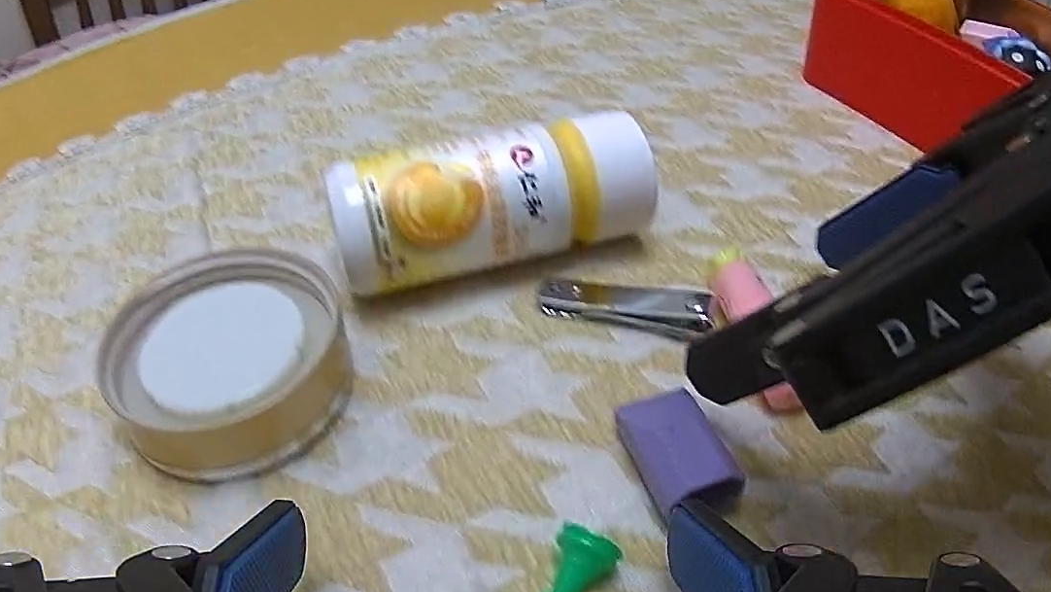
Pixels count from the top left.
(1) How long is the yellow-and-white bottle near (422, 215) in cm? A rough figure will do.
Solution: 11 cm
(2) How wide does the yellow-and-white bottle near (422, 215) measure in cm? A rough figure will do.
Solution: 4 cm
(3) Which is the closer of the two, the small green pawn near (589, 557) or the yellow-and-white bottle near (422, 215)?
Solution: the small green pawn
